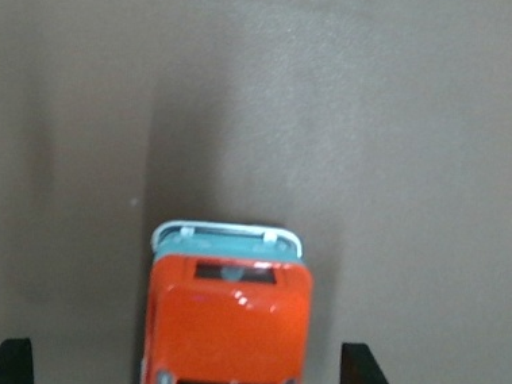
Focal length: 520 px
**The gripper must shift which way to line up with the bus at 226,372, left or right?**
right

